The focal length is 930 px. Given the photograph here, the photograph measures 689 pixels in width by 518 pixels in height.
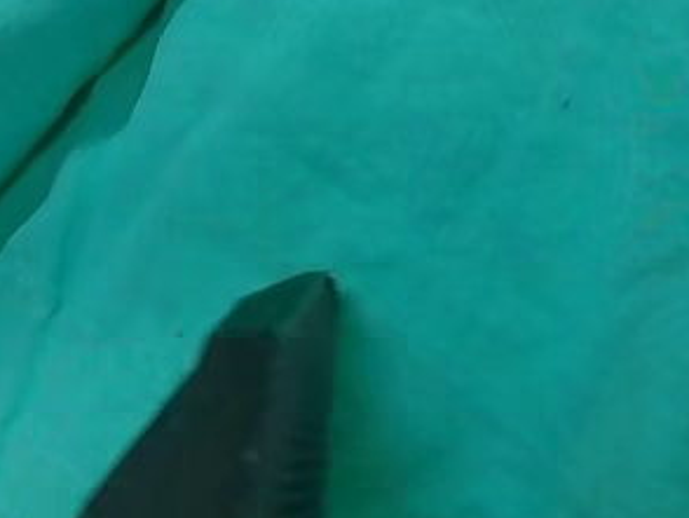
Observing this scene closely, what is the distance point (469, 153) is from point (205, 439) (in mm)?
46

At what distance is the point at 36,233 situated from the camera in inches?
5.03

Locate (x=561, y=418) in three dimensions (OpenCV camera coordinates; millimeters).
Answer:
(20, 15, 86)

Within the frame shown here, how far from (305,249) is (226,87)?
0.079 ft

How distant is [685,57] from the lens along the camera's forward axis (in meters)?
0.088

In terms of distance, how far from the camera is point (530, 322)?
0.091 m

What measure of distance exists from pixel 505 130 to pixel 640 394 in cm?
3.2

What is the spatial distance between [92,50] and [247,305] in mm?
57

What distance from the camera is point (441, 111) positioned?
0.101m

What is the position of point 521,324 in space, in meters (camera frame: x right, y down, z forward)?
(0.018, 0.007, 0.092)

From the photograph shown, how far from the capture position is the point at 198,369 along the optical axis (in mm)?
77

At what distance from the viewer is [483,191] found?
9.8cm

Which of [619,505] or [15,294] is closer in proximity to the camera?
[619,505]

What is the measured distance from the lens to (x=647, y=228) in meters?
0.085

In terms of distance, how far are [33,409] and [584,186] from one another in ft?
0.235

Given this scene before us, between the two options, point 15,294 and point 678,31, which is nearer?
point 678,31

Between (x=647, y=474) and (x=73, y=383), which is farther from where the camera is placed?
(x=73, y=383)

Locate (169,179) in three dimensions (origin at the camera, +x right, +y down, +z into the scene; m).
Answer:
(-0.021, -0.010, 0.116)

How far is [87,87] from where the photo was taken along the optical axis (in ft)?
0.429

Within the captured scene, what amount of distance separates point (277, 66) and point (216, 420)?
0.175ft

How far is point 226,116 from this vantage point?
113mm
